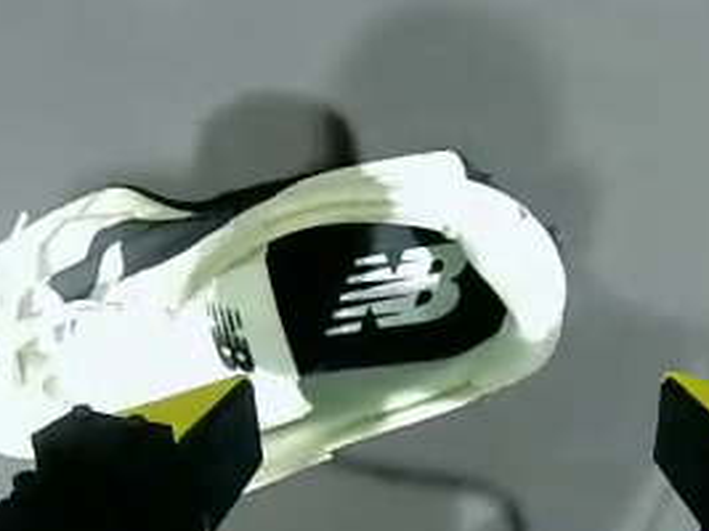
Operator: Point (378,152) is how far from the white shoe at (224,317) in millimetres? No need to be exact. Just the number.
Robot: 120
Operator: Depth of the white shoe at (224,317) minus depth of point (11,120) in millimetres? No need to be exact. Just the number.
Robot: -82
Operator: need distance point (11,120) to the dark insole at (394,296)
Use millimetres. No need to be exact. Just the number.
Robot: 210
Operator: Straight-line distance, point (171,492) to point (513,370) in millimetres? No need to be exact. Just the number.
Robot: 104
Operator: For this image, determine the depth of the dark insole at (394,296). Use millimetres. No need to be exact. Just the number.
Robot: 222
